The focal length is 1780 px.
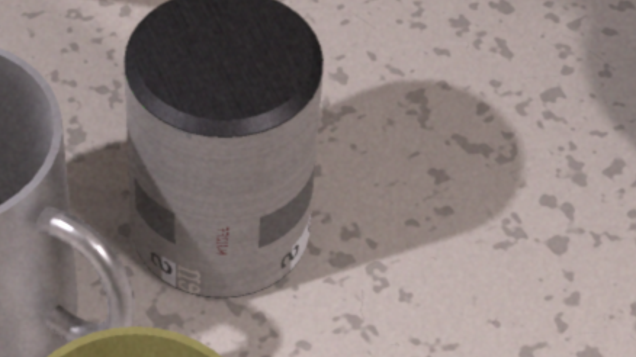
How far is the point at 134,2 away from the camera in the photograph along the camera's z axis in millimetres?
821

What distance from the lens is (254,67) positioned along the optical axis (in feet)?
2.140

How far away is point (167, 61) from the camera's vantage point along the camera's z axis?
0.652 metres

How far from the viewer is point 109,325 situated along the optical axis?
65.0 cm

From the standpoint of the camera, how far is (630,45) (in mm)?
820

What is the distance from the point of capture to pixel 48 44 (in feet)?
2.632
